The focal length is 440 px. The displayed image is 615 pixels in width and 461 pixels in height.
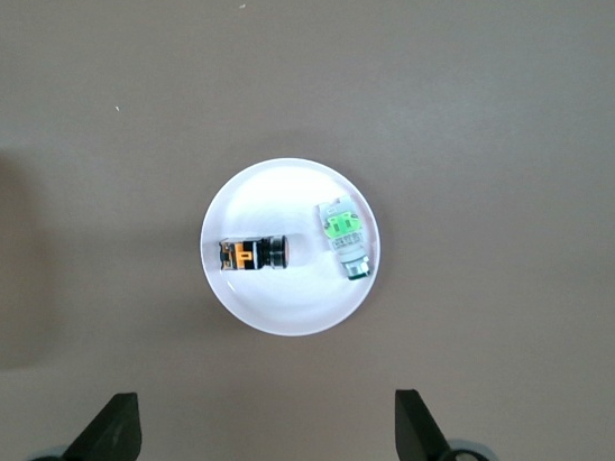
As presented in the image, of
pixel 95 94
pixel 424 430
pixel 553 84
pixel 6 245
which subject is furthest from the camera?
pixel 6 245

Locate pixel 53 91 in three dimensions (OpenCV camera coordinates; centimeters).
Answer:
(-27.1, -14.8, 45.5)

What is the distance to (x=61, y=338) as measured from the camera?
49.1cm

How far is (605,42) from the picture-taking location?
1.352ft

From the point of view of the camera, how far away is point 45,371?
1.636ft

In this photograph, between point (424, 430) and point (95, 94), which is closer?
point (424, 430)

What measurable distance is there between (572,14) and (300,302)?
0.380 metres

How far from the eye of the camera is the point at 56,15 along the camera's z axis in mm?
444

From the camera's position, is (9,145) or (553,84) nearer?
(553,84)

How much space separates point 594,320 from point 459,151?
0.727 ft

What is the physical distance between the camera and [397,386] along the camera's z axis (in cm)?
47.0

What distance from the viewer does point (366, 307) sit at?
1.513ft

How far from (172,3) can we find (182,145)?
14.0 centimetres

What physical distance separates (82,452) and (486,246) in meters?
0.413

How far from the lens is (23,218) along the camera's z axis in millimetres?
476

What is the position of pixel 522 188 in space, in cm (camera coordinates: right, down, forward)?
(21.2, -4.1, 43.4)

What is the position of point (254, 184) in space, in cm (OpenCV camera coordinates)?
(-5.5, -4.7, 44.6)

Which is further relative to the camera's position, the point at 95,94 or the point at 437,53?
the point at 95,94

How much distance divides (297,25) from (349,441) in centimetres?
44.6

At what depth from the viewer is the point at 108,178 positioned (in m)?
0.463

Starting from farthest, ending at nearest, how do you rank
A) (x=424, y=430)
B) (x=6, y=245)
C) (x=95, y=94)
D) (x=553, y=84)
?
(x=6, y=245) > (x=95, y=94) > (x=553, y=84) > (x=424, y=430)

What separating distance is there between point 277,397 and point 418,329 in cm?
17.3

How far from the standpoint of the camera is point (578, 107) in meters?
0.421
